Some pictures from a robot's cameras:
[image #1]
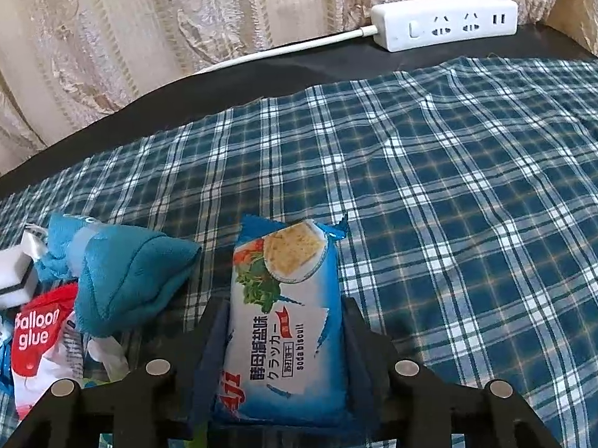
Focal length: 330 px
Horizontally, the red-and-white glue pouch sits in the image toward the left.
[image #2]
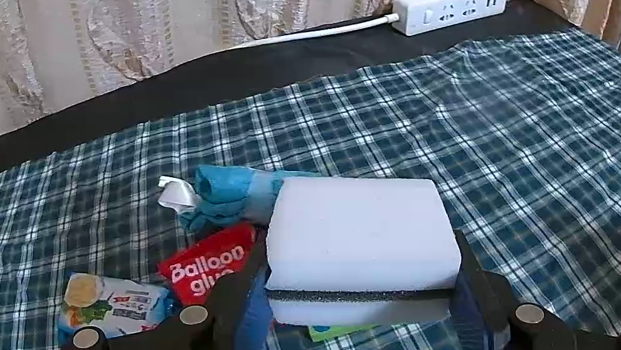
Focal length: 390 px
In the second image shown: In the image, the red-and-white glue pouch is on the left.
